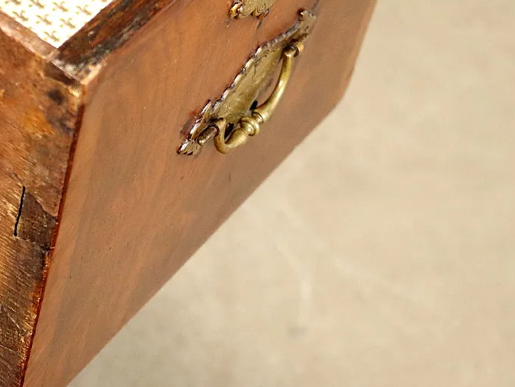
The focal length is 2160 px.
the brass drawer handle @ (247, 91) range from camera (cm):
91
